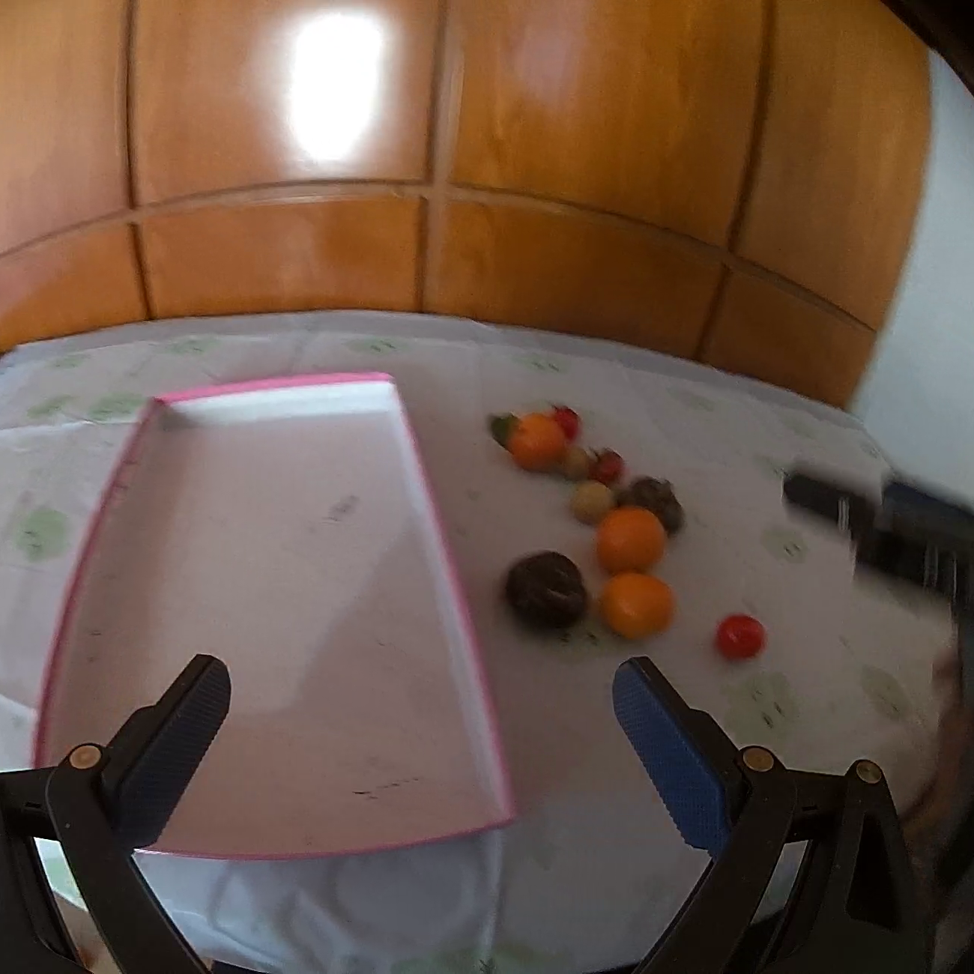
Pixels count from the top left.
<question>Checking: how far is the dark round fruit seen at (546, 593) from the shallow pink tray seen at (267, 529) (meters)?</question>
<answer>0.157m</answer>
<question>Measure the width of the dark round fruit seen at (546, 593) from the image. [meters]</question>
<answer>0.039m</answer>
